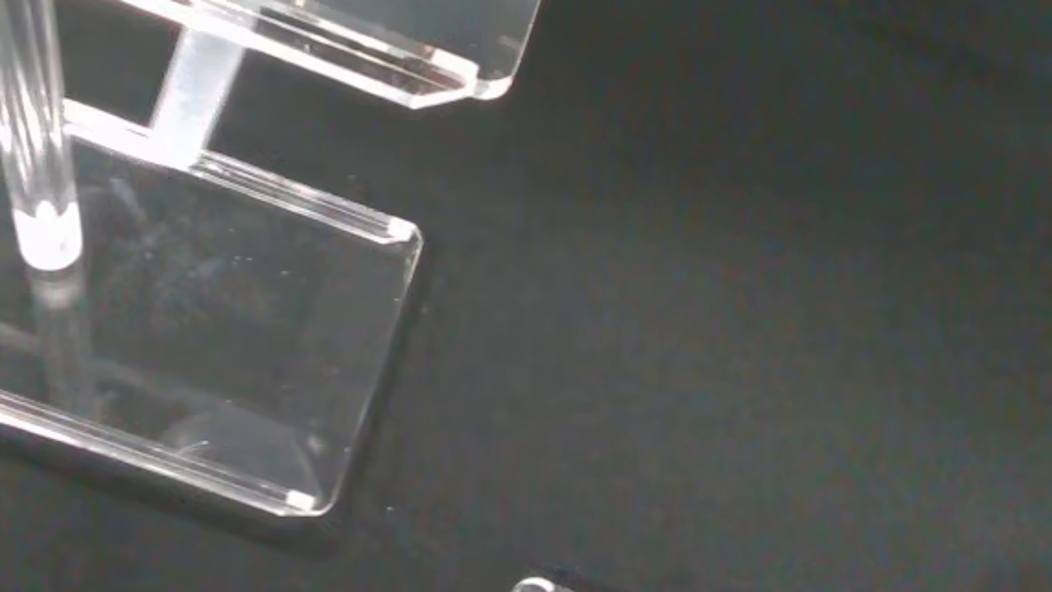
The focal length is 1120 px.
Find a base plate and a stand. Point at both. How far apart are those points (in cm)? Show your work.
Base plate: at (210, 353), depth ≈ 31.8 cm
Stand: at (133, 297), depth ≈ 32.1 cm
Difference across the image ≈ 2.7 cm
Depth difference = 32.1 - 31.8 = 0.3 cm
Distance = sqrt(difference across the image^2 + depth difference^2) = sqrt(2.7^2 + 0.3^2) = 2.7 cm
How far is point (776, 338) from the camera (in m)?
0.37
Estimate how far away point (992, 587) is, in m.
0.34
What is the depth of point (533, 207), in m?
0.37
